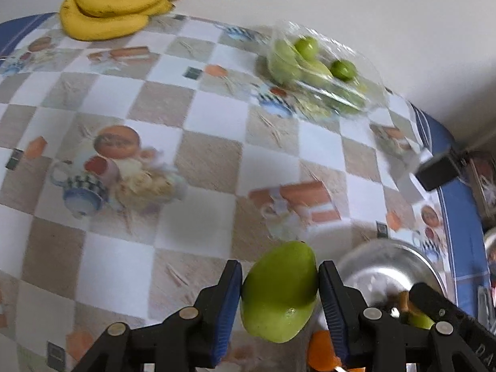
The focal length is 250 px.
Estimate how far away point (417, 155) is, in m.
0.369
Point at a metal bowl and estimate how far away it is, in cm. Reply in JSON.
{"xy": [383, 267], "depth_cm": 25.8}
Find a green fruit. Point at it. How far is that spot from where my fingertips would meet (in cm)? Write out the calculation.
Where the fingertips would meet: at (276, 265), depth ≈ 13.1 cm
Green fruit: at (280, 286), depth ≈ 10.3 cm
Forward = object depth − fingertip depth = 10.3 − 13.1 = -2.8 cm
Right of the fingertips ≈ 0.2 cm
Down from the fingertips ≈ 0.2 cm
Straight-line distance = √(forward² + right² + down²) = √((-2.8)² + 0.2² + 0.2²) = 2.8 cm
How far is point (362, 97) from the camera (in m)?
0.298
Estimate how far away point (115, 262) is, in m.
0.165
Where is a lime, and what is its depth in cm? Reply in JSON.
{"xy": [343, 70], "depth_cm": 34.9}
